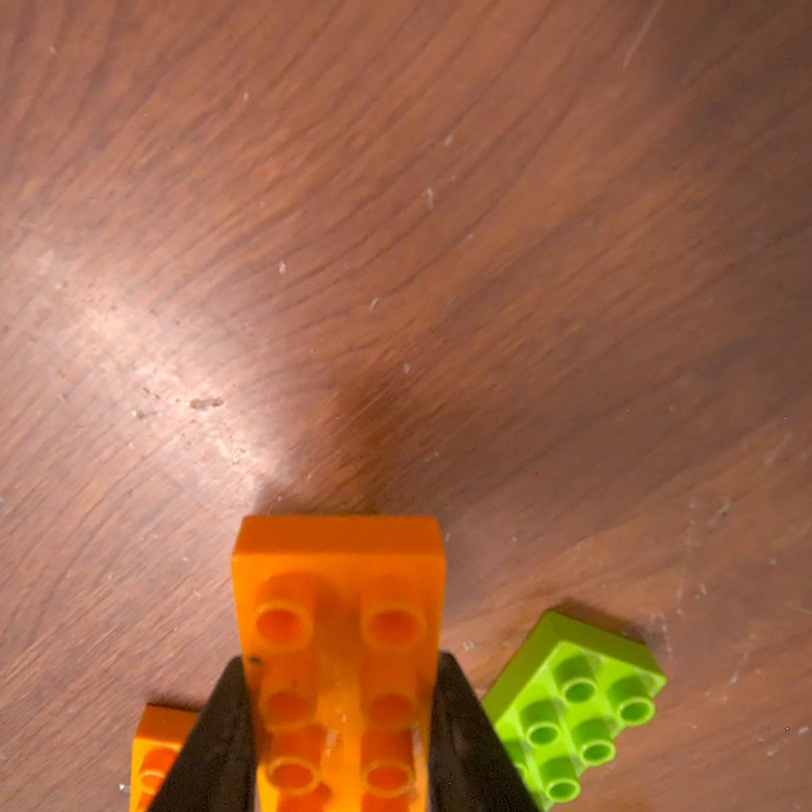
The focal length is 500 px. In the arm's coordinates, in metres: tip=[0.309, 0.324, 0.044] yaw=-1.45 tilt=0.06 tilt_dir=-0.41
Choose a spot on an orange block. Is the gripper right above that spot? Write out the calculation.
Orange block: pixel (339, 584)
Going straight down, the gripper lands at: (353, 687)
Error right in the picture ≈ -0.002 m
Error up in the picture ≈ 0.027 m
Picture right, in the arm's axes = (cos(yaw), sin(yaw)) = (cos(-1.45), sin(-1.45)) = (0.121, -0.993)
Picture up, in the arm's axes = (-sin(yaw), cos(yaw)) = (0.993, 0.121)
Move = error right * picture right + error up * picture up = -0.002 * (0.121, -0.993) + 0.027 * (0.993, 0.121) = (0.027, 0.005) m
Target = tip + move = (0.309, 0.324) + (0.027, 0.005) = (0.336, 0.329) m
Distance to move = sqrt(0.027^2 + 0.005^2) = 0.027 m
Lined up (within 0.02 m)? 0.027 >= 0.02, so no
